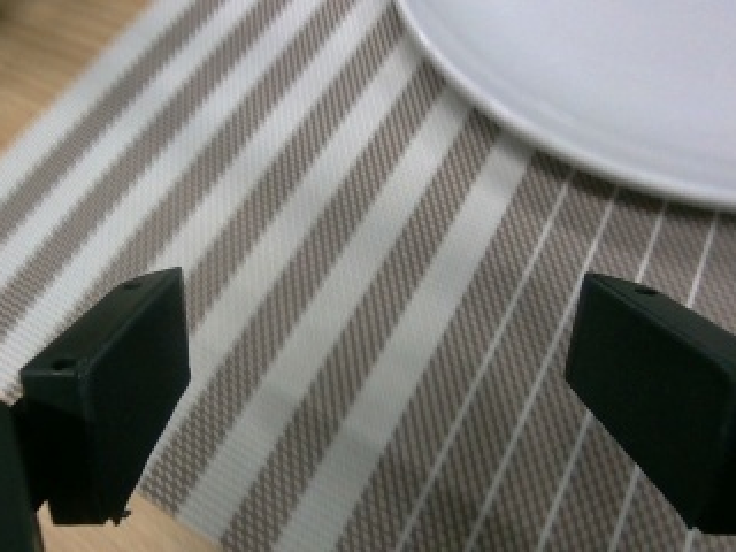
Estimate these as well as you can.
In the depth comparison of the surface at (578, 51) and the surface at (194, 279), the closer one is the surface at (194, 279).
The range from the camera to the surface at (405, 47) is 6.7 inches.
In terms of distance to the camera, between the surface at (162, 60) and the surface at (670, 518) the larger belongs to the surface at (162, 60).
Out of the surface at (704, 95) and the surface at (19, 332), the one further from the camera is the surface at (704, 95).
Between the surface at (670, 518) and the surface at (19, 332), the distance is 6.4 inches.
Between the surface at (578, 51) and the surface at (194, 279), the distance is 5.5 inches.
